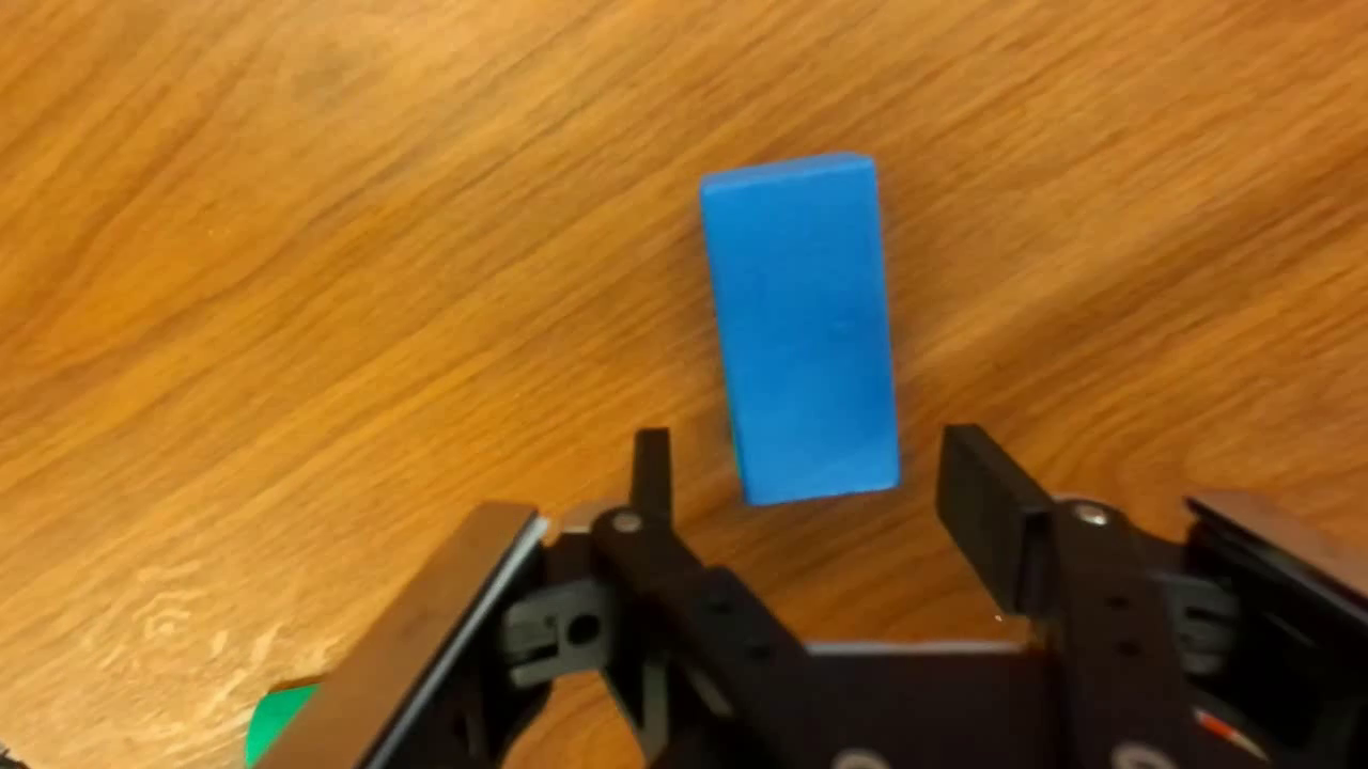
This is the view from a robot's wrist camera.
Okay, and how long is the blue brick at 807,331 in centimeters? 7 centimeters end to end.
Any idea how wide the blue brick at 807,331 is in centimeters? Close to 3 centimeters.
